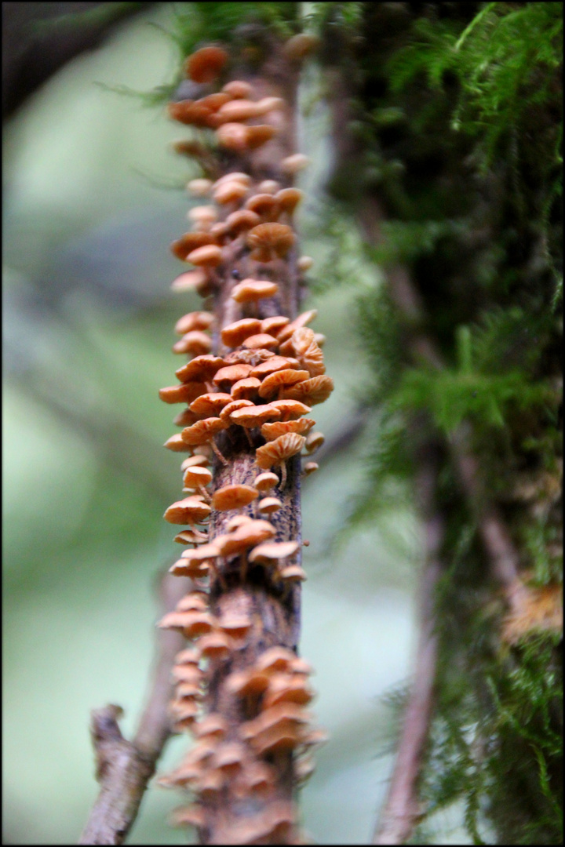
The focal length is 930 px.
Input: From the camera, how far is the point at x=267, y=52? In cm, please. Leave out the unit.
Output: 27.3
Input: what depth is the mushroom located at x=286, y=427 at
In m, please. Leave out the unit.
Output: 0.202
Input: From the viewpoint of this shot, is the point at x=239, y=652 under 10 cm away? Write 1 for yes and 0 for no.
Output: 0
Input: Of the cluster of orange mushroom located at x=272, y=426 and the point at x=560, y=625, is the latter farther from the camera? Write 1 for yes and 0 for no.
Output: 1
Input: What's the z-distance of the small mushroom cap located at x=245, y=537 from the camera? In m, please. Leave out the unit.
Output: 0.188
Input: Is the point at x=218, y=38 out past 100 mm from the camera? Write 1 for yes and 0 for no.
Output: 1
